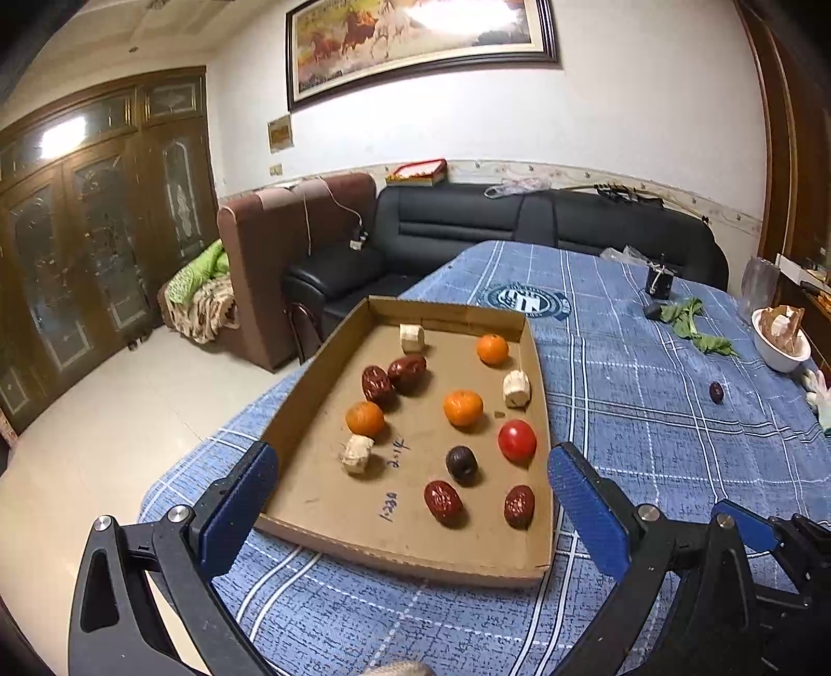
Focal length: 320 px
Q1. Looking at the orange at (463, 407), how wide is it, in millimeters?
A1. 33 millimeters, roughly.

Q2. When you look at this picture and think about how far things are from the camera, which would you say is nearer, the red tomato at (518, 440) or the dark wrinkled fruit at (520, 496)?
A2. That would be the dark wrinkled fruit.

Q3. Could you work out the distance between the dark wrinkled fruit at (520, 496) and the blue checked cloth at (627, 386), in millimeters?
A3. It's about 212 millimeters.

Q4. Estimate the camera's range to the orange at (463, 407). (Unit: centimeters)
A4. Close to 25.7 centimeters.

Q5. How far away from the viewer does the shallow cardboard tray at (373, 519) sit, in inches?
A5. 7.7 inches, roughly.

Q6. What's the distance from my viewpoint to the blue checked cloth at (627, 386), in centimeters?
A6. 30.2 centimeters from the camera.

